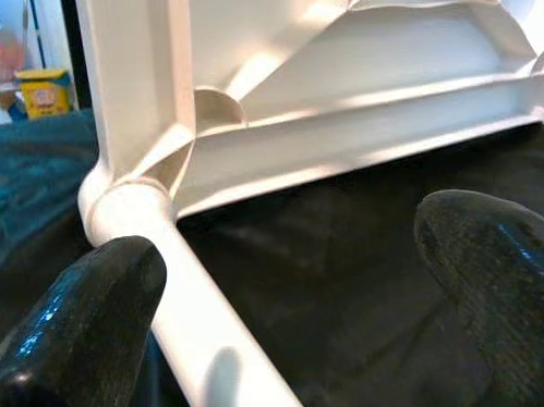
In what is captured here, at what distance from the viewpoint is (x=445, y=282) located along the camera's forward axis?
94 millimetres

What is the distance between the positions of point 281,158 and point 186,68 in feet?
0.330

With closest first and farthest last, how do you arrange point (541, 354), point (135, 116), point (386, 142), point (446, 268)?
point (541, 354), point (446, 268), point (135, 116), point (386, 142)

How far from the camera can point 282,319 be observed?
0.275 m

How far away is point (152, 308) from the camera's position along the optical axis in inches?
3.71

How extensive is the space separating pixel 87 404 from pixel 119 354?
0.012m

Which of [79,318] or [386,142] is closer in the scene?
[79,318]

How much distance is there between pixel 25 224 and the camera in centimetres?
32.3

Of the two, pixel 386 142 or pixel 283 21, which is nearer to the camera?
pixel 283 21

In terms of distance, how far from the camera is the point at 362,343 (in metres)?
0.271

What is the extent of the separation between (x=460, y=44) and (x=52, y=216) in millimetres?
361

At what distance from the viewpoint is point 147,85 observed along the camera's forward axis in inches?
9.48

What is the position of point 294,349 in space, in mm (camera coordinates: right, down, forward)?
(13, 83, 257)

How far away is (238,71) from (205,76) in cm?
2.1

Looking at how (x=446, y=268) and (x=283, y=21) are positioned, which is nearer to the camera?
(x=446, y=268)

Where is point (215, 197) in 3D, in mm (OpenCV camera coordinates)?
(-39, -4, 300)

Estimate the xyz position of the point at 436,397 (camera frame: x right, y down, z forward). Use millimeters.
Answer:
(88, 104, 247)

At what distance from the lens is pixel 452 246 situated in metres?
0.089

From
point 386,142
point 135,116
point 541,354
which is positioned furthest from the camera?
point 386,142

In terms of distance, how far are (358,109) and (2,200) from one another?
29.5 cm

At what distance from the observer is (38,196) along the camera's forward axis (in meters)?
0.363

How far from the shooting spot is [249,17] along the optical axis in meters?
0.255
